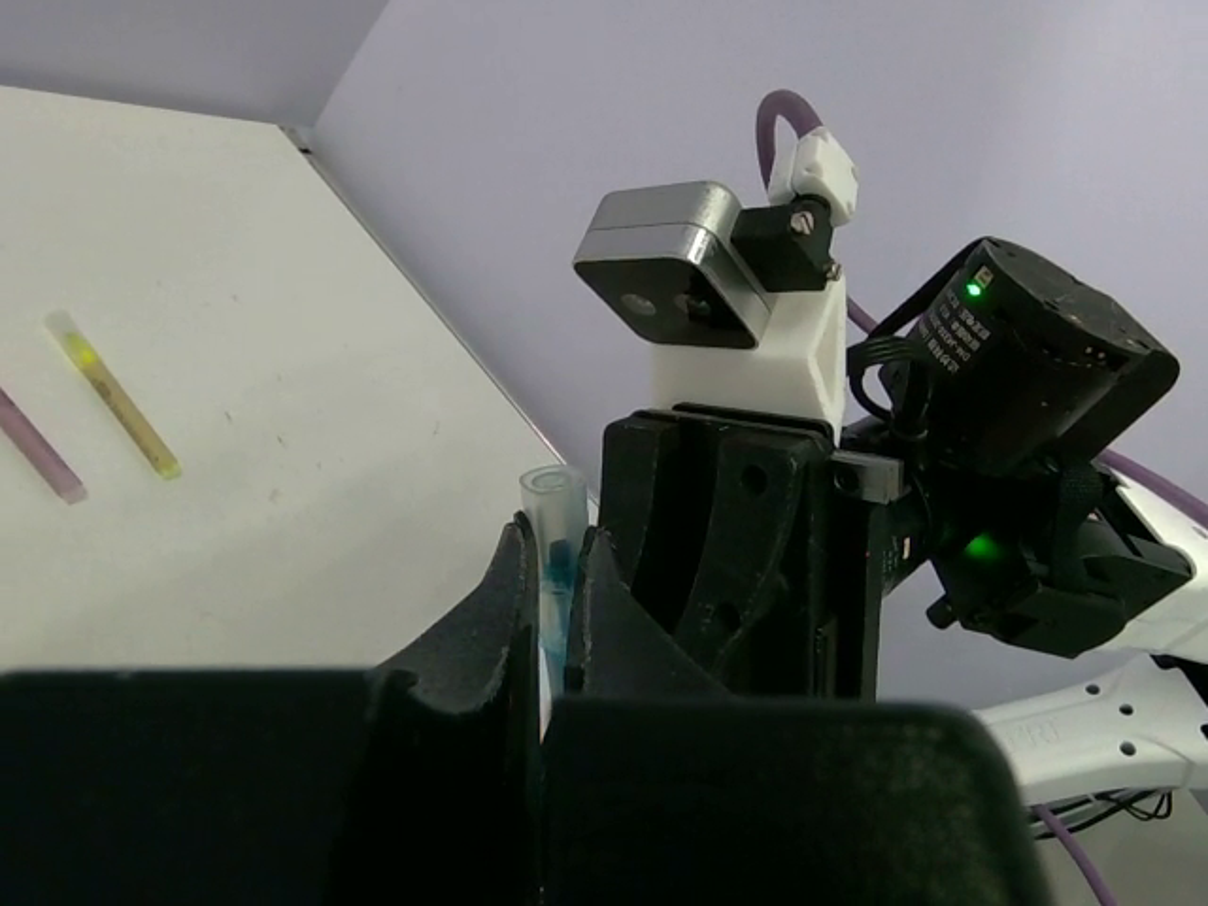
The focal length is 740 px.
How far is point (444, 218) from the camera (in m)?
0.778
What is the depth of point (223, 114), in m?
0.694
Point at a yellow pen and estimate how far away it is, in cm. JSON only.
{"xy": [82, 353], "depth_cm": 43.1}
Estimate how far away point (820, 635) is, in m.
0.184
